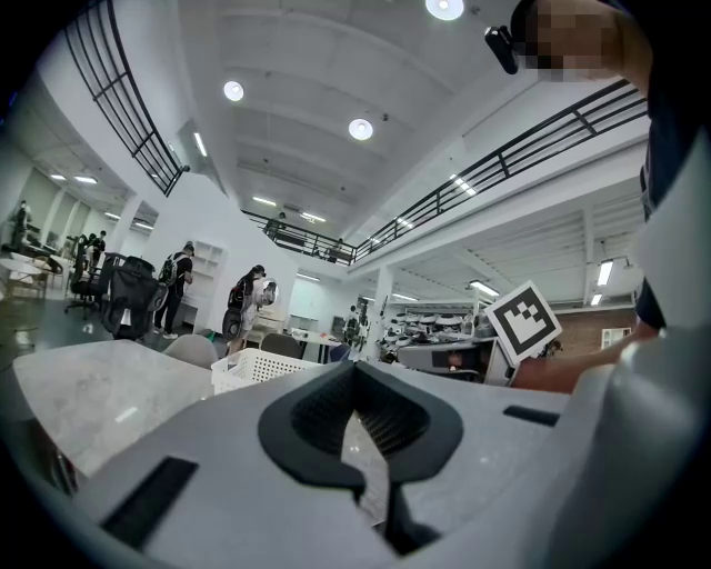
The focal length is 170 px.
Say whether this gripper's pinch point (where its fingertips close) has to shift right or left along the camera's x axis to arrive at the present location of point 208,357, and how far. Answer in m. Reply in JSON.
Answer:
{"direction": "left", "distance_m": 0.825}

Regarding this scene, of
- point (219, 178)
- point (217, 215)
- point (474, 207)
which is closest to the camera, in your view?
point (474, 207)

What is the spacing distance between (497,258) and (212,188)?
582.8 centimetres

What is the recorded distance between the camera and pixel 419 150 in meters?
3.25

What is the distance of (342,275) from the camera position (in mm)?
5519

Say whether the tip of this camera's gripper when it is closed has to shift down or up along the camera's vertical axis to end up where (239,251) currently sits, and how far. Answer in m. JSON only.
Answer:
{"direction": "up", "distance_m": 0.675}

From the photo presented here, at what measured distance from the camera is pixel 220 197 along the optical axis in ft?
9.19

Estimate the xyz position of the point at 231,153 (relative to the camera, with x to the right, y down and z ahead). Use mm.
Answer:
(-4018, -4209, 3940)

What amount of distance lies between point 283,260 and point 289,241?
195.3 cm

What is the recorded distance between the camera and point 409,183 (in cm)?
461.8

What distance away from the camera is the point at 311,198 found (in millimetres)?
6440

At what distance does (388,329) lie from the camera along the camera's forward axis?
2957 millimetres

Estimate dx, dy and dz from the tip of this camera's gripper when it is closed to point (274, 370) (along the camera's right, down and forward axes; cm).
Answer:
(-28.5, 25.6, 40.4)

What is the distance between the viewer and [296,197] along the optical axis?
642.6cm

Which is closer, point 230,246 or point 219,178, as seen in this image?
point 230,246

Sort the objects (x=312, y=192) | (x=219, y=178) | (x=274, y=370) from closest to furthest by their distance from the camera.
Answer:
(x=274, y=370) < (x=219, y=178) < (x=312, y=192)

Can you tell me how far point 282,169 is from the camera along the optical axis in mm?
5005

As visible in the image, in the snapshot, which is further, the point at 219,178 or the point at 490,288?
the point at 219,178

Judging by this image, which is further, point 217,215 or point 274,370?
point 217,215

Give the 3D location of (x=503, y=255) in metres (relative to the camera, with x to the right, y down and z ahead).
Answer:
(2.512, -0.457, 2.253)

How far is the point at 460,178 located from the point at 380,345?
317.7 centimetres

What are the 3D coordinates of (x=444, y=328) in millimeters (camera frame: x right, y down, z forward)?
(1074, 550, 1812)

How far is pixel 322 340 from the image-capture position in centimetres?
214.9

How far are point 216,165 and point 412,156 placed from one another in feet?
18.32

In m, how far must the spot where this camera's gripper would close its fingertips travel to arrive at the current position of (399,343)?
2.72

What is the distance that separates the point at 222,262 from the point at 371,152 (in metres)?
4.74

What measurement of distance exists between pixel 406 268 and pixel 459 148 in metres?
3.17
